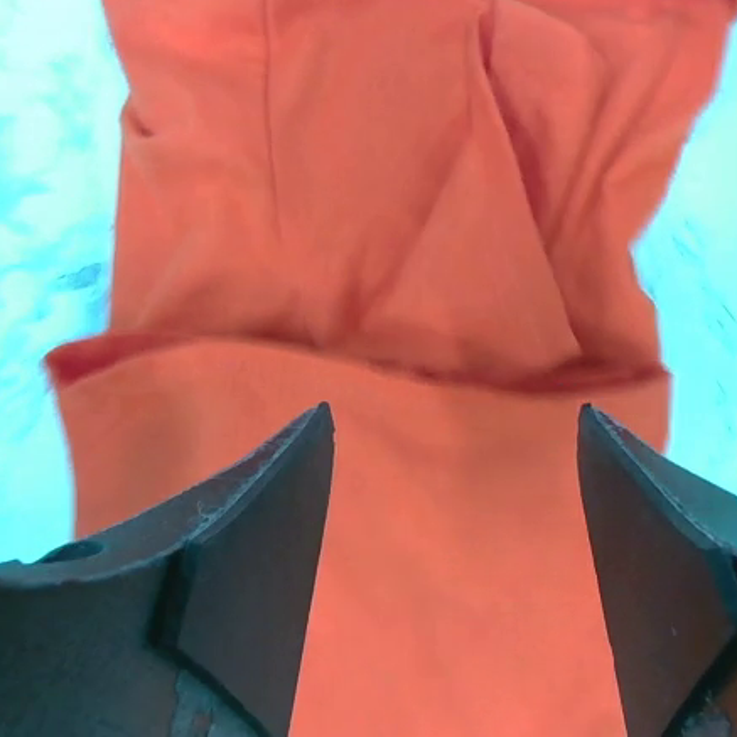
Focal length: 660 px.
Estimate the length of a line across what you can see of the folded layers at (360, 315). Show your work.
True size ≈ 21.5 cm
Edges: (112, 291), (659, 345)
Apparent size = sqrt((659 - 112)^2 + (345 - 291)^2) = 550 px
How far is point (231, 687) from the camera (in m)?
0.08
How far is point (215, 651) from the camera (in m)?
0.08
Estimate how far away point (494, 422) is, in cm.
22.5
